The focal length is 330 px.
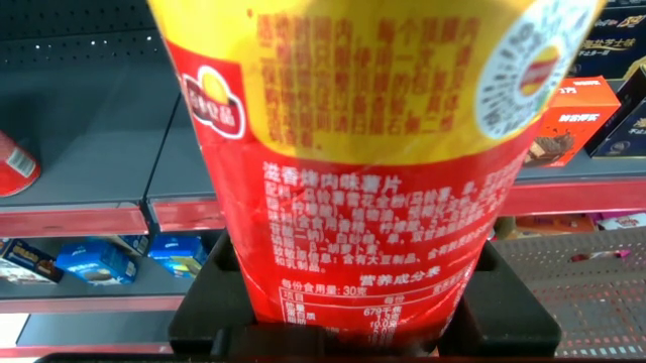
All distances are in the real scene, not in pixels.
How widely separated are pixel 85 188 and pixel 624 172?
0.675 m

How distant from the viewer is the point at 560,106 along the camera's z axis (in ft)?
1.098

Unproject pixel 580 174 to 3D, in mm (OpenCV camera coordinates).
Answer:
(309, -10, 389)

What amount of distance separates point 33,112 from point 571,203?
0.814m

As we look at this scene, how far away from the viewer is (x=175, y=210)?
0.429 m

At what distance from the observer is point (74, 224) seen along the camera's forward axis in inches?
17.30

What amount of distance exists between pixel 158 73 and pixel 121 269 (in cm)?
46.0

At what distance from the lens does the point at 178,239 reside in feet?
2.296

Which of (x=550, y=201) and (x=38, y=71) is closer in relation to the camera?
(x=550, y=201)

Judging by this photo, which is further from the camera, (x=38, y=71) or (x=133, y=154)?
(x=38, y=71)

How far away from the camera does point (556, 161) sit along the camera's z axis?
0.394 metres

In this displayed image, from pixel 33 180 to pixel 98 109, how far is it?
0.465 feet

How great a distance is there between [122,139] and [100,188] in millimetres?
82

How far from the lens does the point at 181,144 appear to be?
0.464m

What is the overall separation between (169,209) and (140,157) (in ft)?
0.297

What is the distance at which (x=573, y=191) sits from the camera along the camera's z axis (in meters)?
0.400

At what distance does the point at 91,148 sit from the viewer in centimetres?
47.5

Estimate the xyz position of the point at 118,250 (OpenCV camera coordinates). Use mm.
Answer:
(-454, 151, 733)

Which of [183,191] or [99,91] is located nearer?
[183,191]

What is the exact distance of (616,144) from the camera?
0.382 meters

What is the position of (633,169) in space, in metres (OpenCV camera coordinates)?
(0.368, -0.016, 0.386)
